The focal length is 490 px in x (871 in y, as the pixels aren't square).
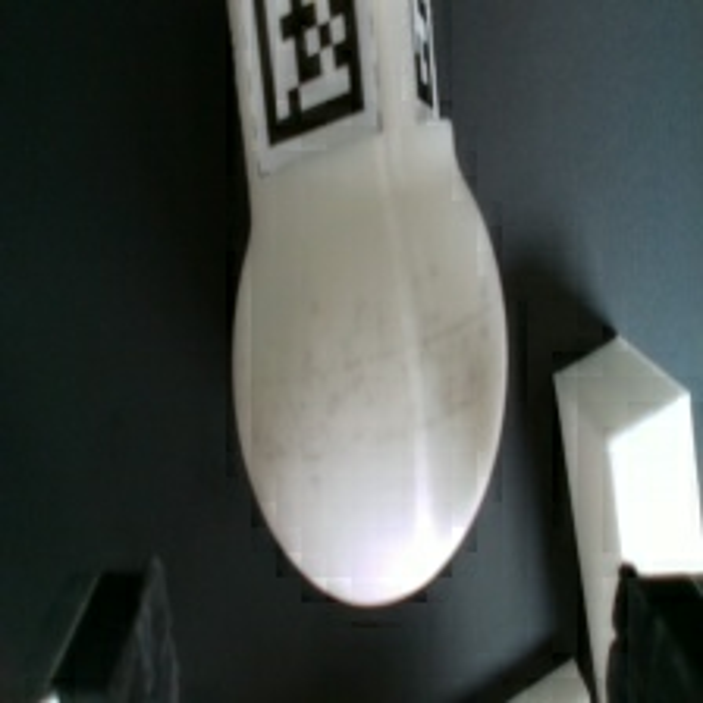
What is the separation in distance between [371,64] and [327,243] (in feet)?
0.064

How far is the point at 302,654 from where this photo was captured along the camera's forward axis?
15.6 centimetres

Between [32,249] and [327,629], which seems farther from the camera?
[327,629]

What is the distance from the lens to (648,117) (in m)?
0.137

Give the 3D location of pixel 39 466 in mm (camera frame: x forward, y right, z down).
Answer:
(143, -91, 19)

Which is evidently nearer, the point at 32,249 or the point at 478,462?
the point at 478,462

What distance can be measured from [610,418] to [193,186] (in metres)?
0.113

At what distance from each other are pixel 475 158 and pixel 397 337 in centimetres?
6.6

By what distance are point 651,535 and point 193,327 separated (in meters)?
0.123

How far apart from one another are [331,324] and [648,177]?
0.106 m

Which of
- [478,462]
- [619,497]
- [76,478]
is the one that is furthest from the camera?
[76,478]

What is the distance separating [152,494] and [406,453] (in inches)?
3.65

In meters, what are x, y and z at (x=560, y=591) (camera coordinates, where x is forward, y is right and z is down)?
(0.158, 0.065, 0.044)

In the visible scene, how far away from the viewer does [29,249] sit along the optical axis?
0.134 meters

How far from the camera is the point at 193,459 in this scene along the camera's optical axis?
0.475ft

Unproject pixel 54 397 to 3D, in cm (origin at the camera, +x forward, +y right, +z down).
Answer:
(14.0, -8.5, 0.8)

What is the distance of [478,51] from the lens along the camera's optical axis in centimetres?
13.2

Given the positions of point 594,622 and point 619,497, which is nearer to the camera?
point 619,497

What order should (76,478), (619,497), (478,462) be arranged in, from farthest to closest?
(76,478)
(619,497)
(478,462)

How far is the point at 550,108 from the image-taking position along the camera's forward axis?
0.135 metres

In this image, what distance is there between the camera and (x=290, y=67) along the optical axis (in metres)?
0.091

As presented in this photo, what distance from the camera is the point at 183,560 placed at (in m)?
0.149

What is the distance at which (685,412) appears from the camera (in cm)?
11.8
